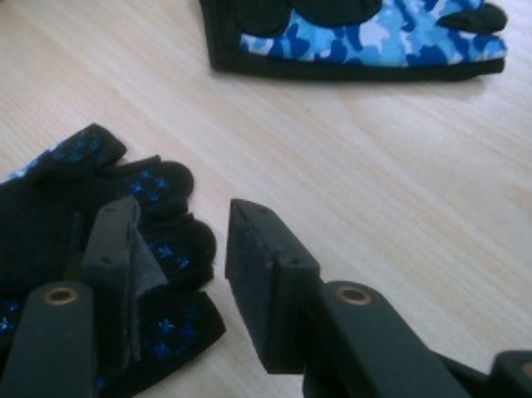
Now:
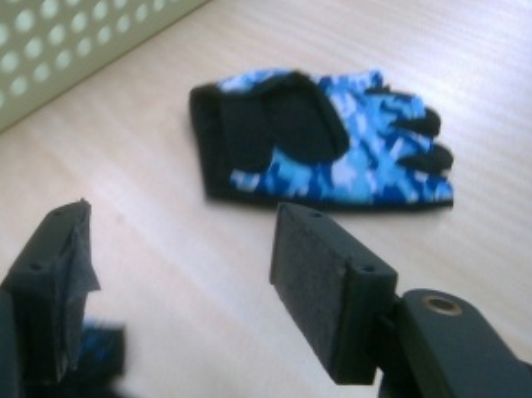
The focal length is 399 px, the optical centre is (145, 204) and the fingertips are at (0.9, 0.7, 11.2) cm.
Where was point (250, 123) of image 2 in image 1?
out of view
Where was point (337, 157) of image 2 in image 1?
[366, 18]
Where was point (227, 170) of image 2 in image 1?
[236, 35]
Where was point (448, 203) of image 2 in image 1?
[499, 61]
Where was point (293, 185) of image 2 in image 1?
[313, 48]
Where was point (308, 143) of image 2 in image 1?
[332, 4]
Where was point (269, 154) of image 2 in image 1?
[286, 17]
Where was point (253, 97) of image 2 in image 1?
out of view
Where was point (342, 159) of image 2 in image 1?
[372, 19]
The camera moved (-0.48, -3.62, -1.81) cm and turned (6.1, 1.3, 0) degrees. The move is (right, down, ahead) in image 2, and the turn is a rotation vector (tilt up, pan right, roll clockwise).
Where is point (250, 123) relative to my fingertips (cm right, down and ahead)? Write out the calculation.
In image 1: out of view, so can't triangulate
Estimated depth ~ 19.6 cm
Right of the camera = (x - centre x) * depth / focal length = (250 - 145) * 19.6 / 399 = 5.2 cm
Down from the camera = (y - centre y) * depth / focal length = (123 - 204) * 19.6 / 399 = -4.0 cm
Offset = (right, down, depth) - fingertips = (5.2, -4.0, 19.6) - (0.9, 0.7, 11.2) = (4.3, -4.7, 8.4) cm
Is that point where the fingertips would close? no
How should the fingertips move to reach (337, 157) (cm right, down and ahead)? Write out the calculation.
In image 1: (366, 18)
Lens distortion: small
Corrected for the turn = (366, 18) rotated by (-6.1, -1.3, 0) degrees = (345, 69)
Disparity in y = 69 - 157 = -88 px
Pixels from centre = 69 - 204 = -135 px
Depth = (focal length * move down - pixels from centre * move ahead) / disparity = (399 * (-3.62) - (-135) * (-1.81)) / (-88) = (-1444.38 - 244.35) / (-88) = -1688.73 / (-88) = 19.2 cm
Right of the camera = (x - centre x) * depth / focal length = (337 - 145) * 19.2 / 399 = 9.2 cm
Down from the camera = (y - centre y) * depth / focal length = (157 - 204) * 19.2 / 399 = -2.3 cm
Offset = (right, down, depth) - fingertips = (9.2, -2.3, 19.2) - (0.9, 0.7, 11.2) = (8.3, -3.0, 8.0) cm
Is that point where the fingertips would close? no
